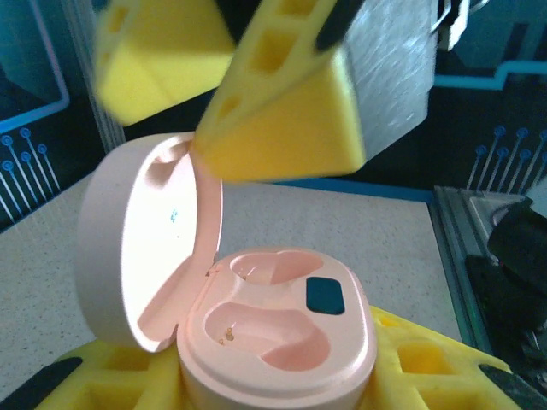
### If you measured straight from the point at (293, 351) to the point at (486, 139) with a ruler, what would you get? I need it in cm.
67 centimeters

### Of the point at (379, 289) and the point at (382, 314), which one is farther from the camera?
the point at (379, 289)

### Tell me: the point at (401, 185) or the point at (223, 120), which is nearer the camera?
the point at (223, 120)

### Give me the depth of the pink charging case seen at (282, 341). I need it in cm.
7 centimeters

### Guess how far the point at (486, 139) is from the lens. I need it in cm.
60 centimeters

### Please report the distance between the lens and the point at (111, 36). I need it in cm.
11 centimeters

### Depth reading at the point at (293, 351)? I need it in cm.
6 centimeters

